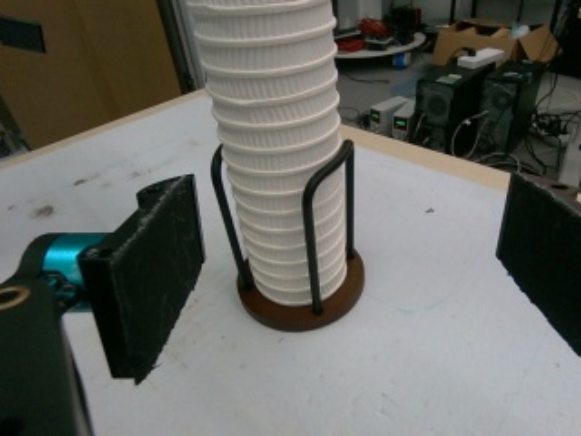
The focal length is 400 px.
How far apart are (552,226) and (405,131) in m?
1.826

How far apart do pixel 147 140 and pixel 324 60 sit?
0.476 meters

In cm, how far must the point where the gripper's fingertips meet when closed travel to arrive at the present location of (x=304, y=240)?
15.2

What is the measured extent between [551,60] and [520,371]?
9.799 ft

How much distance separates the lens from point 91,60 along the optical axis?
69.91 inches

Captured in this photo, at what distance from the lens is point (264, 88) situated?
0.205m

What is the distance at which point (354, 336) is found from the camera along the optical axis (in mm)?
284

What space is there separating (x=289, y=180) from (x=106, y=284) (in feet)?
0.567

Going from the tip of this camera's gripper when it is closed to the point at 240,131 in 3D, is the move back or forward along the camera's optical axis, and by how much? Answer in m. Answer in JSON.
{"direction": "forward", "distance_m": 0.114}

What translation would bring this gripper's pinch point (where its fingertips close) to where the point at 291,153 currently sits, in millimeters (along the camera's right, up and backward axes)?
(-16, 45, -115)

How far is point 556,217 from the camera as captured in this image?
8.2 cm

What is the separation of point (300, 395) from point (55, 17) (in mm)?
1899

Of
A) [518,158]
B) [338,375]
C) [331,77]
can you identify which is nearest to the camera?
[331,77]

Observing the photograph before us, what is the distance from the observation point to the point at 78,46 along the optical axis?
1718 mm

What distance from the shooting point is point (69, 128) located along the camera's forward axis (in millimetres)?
1842

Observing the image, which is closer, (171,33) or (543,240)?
(543,240)

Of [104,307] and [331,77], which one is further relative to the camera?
[331,77]

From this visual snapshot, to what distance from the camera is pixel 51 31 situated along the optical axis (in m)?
1.641

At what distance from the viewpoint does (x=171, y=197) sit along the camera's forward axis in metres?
0.092

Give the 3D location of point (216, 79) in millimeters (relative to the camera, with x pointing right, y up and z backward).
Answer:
(-39, 75, -215)

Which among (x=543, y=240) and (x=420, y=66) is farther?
(x=420, y=66)

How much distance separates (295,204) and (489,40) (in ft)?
8.390

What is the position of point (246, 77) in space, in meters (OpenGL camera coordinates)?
(-0.022, 0.071, -0.201)

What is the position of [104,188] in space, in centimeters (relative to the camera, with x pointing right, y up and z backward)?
(-23.4, 3.8, -51.4)

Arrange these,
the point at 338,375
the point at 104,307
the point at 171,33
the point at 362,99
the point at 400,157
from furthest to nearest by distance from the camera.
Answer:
the point at 362,99, the point at 171,33, the point at 400,157, the point at 338,375, the point at 104,307

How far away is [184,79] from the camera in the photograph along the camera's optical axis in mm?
2142

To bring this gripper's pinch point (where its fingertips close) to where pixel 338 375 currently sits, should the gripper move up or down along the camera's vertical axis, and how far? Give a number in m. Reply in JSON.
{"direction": "down", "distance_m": 0.097}
